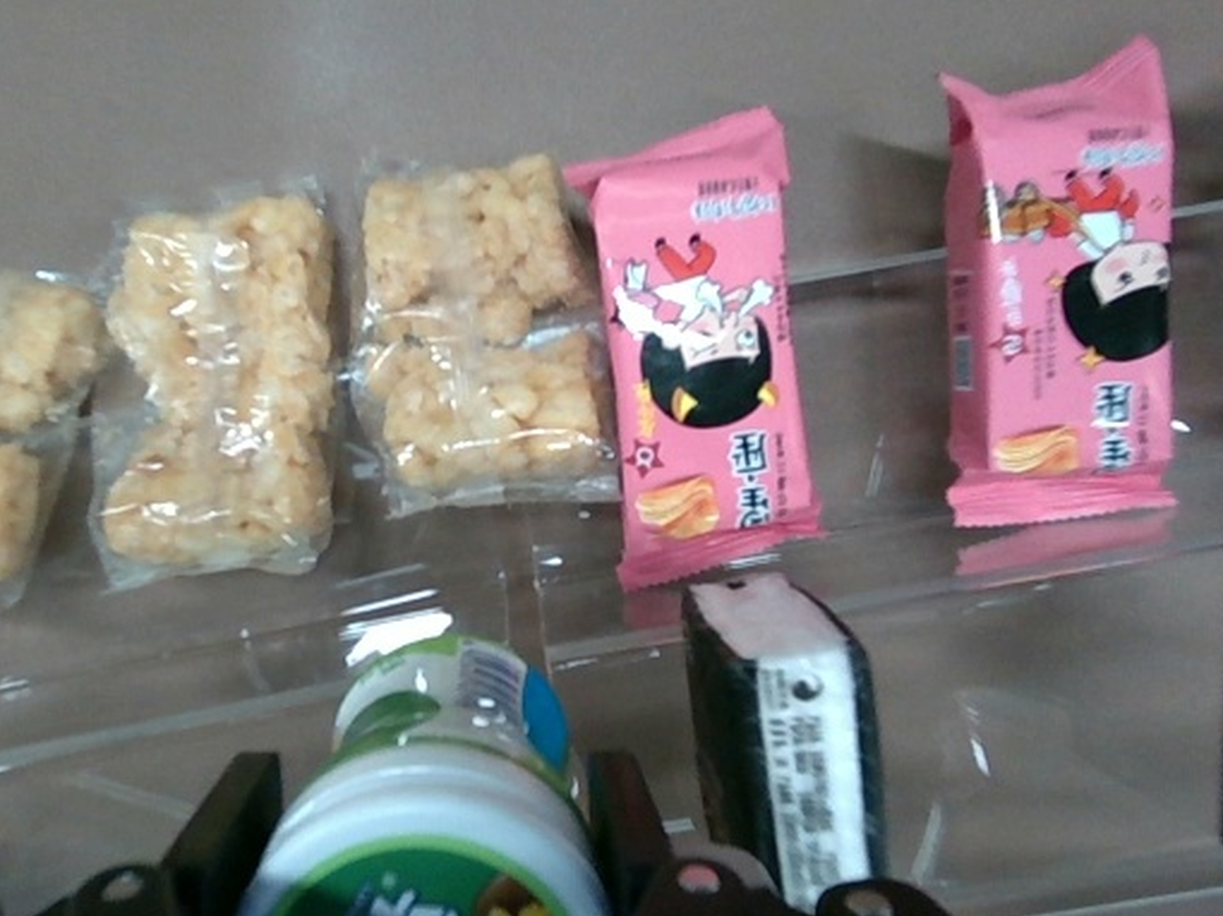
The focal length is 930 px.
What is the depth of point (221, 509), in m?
0.251
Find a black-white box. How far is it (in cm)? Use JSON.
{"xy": [790, 732], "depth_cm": 16.7}
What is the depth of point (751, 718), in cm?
16.9
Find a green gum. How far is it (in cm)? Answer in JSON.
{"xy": [430, 900], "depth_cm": 12.1}
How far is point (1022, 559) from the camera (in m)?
0.257
